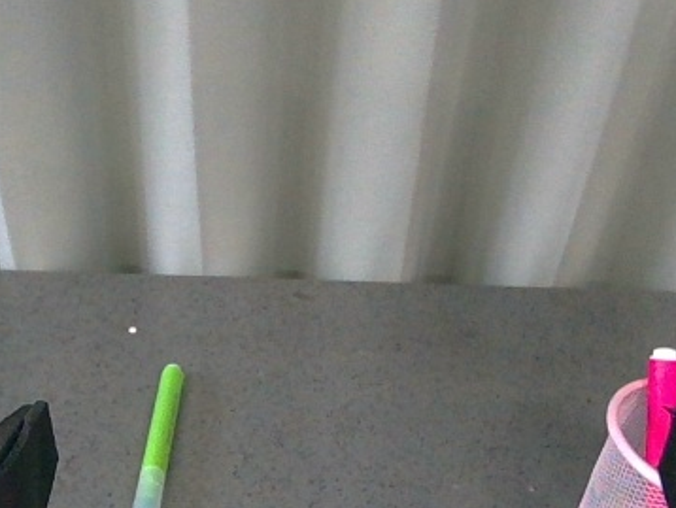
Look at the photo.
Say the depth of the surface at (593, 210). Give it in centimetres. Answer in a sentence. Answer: Seen from the camera, the surface at (593, 210) lies at a depth of 65.4 centimetres.
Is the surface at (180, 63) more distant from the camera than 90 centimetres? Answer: no
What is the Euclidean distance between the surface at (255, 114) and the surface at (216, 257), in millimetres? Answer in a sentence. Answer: The distance separating the surface at (255, 114) and the surface at (216, 257) is roughly 131 millimetres.
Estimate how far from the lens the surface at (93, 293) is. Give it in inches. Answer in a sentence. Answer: The z-distance from the camera to the surface at (93, 293) is 24.2 inches.
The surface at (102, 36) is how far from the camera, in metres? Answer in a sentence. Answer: Measured from the camera, the surface at (102, 36) is 0.560 metres away.
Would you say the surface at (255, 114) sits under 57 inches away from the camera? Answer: yes
